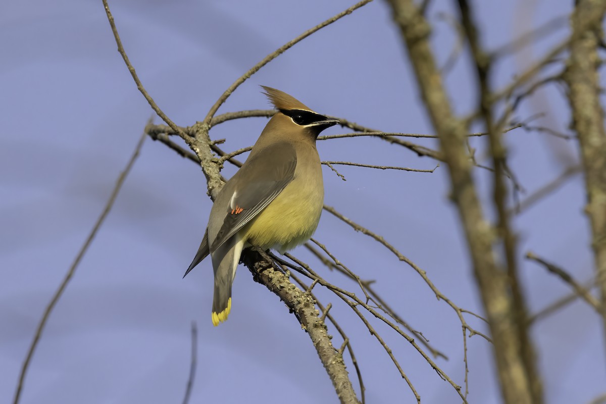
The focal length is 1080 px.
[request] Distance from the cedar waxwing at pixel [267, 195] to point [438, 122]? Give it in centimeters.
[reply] around 37.5 centimeters
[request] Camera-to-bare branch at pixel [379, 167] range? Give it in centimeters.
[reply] around 66.9 centimeters
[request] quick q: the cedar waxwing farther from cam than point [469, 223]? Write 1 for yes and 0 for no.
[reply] 1
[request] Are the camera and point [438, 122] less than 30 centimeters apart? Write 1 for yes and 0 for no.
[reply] 0
